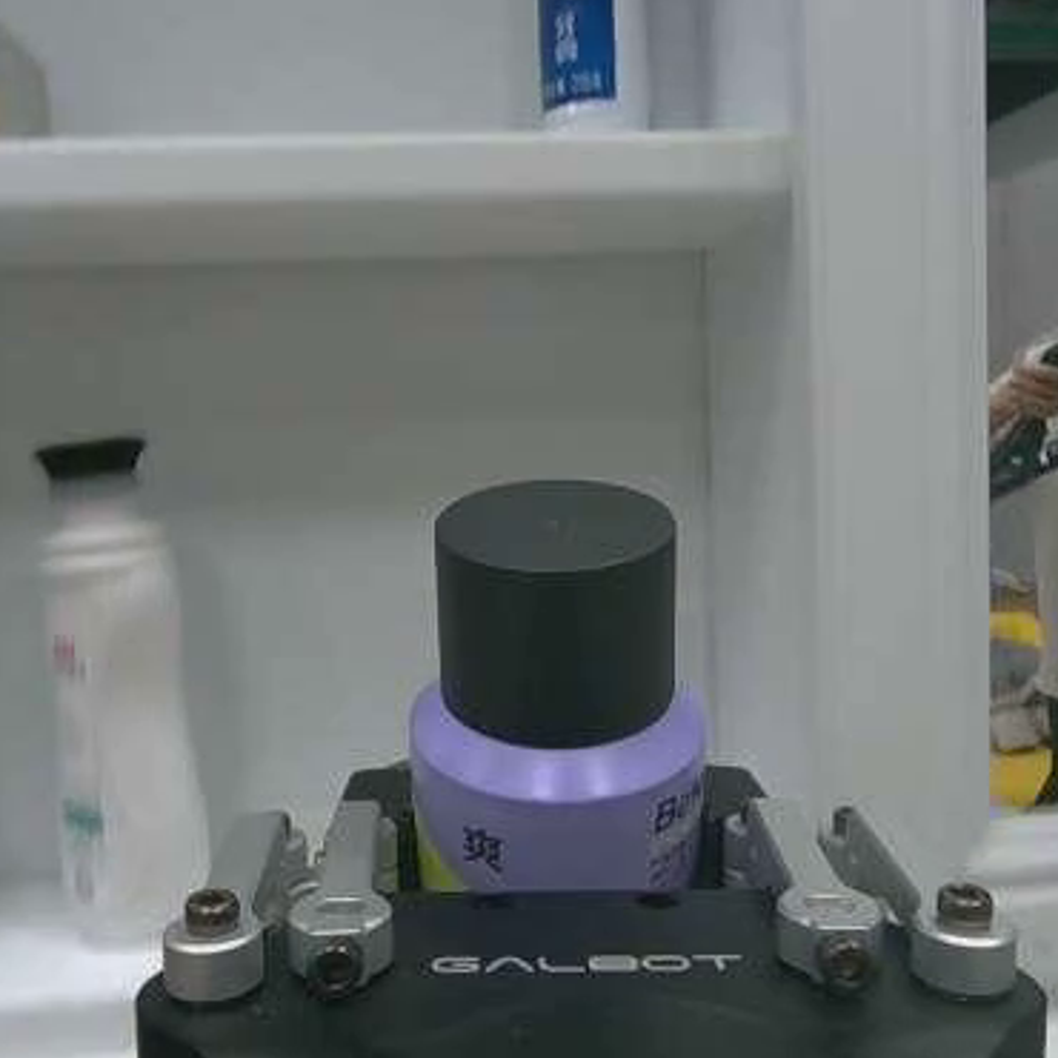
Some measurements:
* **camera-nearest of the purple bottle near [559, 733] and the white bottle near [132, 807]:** The purple bottle
